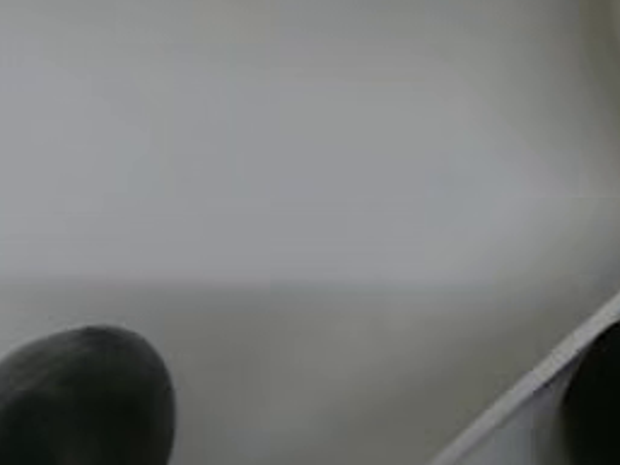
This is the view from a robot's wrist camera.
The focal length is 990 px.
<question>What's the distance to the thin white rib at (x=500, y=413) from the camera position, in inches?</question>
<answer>4.0 in</answer>
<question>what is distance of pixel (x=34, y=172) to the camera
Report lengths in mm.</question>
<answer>132 mm</answer>
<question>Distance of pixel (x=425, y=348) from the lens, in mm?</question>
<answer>114 mm</answer>
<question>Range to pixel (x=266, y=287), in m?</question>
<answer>0.120 m</answer>
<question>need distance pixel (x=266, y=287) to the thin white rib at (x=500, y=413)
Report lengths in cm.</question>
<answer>3.3 cm</answer>
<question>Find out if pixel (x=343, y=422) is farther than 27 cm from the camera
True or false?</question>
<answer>false</answer>
